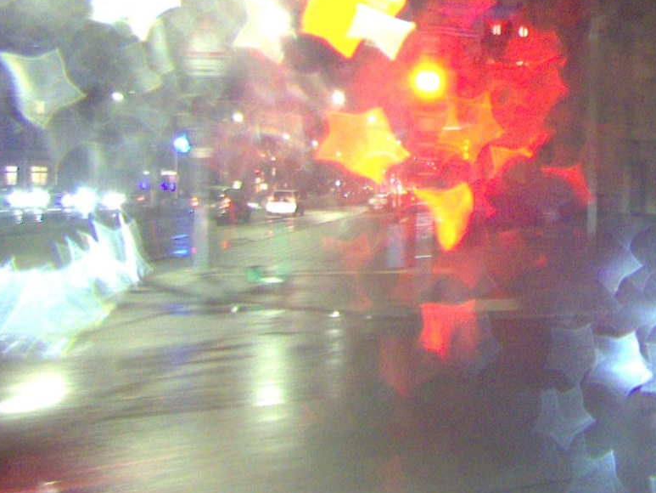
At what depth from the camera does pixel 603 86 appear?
2529 centimetres

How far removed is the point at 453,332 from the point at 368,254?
8.69 meters

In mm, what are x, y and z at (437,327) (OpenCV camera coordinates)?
(1196, 863, 9203)

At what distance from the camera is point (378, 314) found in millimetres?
10828

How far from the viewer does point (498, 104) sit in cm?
3625

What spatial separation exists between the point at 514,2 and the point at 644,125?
10403mm

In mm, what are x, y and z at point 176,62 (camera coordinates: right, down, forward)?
(-2703, -3256, 16157)

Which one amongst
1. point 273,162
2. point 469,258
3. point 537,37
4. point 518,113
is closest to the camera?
point 469,258

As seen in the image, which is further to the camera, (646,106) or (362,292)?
(646,106)

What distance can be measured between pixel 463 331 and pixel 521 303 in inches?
92.0

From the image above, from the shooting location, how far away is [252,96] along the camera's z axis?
1625 cm

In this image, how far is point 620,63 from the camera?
20.8m

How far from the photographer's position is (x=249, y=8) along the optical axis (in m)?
16.0

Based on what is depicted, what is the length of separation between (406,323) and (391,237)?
2.28 meters

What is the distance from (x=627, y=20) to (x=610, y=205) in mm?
7153

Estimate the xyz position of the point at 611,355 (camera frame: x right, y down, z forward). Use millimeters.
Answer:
(8967, 3416, 25789)

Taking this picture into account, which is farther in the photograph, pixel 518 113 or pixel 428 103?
pixel 518 113

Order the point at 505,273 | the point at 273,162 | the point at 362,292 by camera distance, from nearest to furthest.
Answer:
the point at 362,292
the point at 505,273
the point at 273,162

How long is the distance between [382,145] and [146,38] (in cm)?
5675

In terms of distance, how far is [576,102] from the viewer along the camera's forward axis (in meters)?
28.3

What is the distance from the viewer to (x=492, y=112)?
3635cm

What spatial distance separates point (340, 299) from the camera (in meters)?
12.1

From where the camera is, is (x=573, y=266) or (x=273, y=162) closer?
(x=573, y=266)
